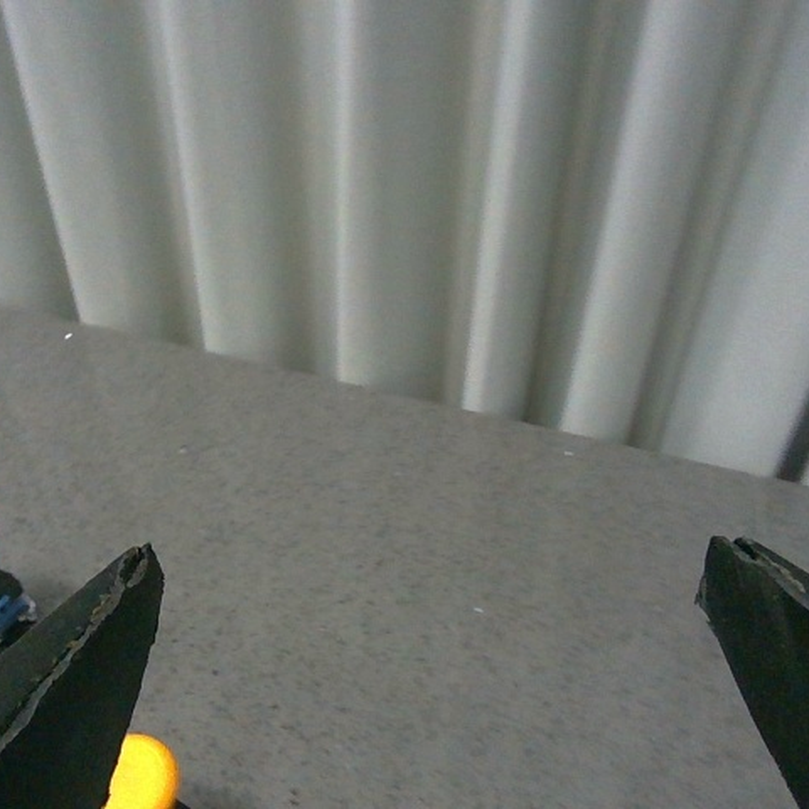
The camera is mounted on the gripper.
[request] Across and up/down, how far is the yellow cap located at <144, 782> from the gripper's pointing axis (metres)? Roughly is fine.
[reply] It's 0.08 metres to the left and 0.16 metres down.
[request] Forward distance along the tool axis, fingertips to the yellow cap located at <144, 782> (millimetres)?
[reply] That'd be 62 millimetres.
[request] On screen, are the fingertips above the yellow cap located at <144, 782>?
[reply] Yes.
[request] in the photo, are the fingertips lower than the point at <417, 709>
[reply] No.
